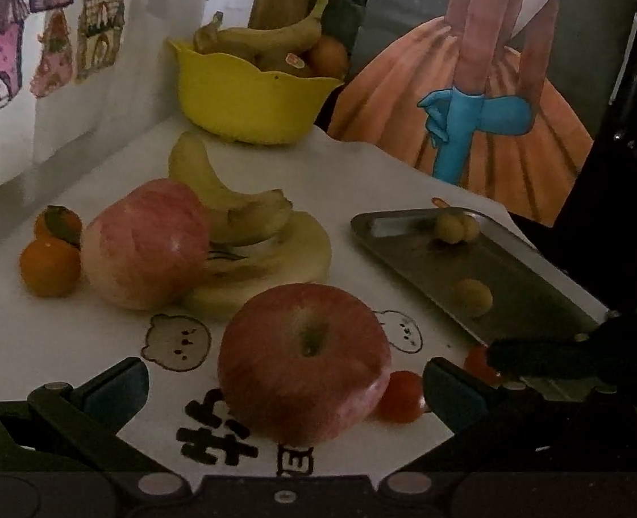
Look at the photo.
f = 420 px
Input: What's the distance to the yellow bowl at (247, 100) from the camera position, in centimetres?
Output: 42.1
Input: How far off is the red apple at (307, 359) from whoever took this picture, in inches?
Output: 5.9
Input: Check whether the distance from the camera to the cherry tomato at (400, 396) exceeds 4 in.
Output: Yes
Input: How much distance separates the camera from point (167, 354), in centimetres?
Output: 18.9
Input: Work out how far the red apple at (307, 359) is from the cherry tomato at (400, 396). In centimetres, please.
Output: 6.6
